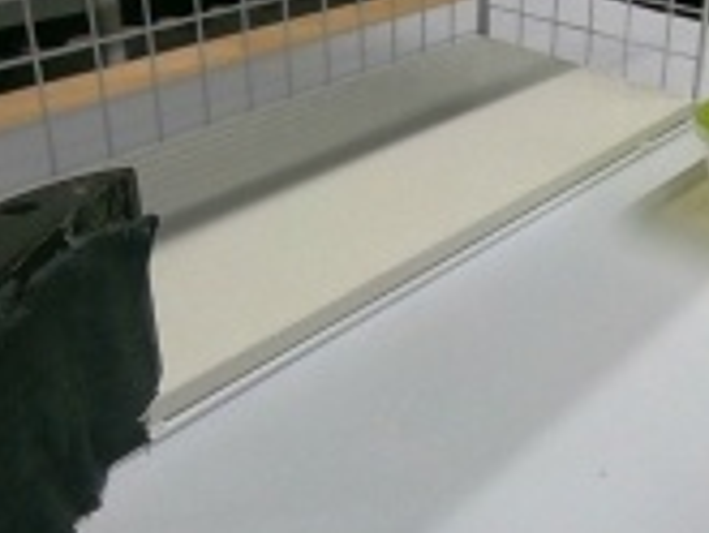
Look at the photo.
- the surface at (186,191) camera depth: 0.41m.
- the surface at (582,380) camera depth: 0.31m.
- the surface at (199,290) camera depth: 0.35m.
- the surface at (676,217) camera depth: 0.41m.
- the surface at (358,320) camera depth: 0.35m.
- the surface at (513,363) camera depth: 0.33m.
- range the surface at (676,217) to the surface at (199,290): 0.21m.
